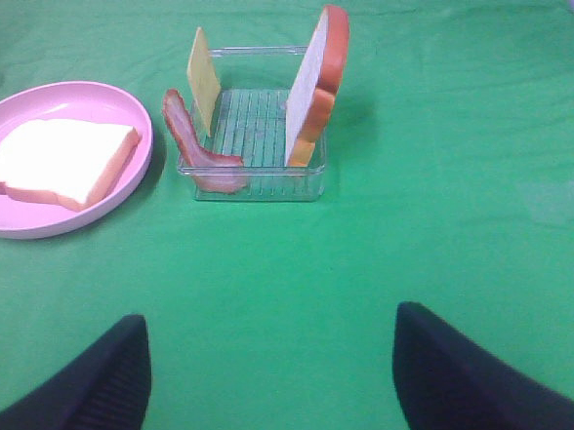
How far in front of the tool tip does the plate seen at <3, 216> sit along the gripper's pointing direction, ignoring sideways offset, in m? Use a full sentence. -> The forward offset of the plate seen at <3, 216> from the gripper's fingertips along the tool axis is 0.339 m.
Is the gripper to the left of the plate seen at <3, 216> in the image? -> No.
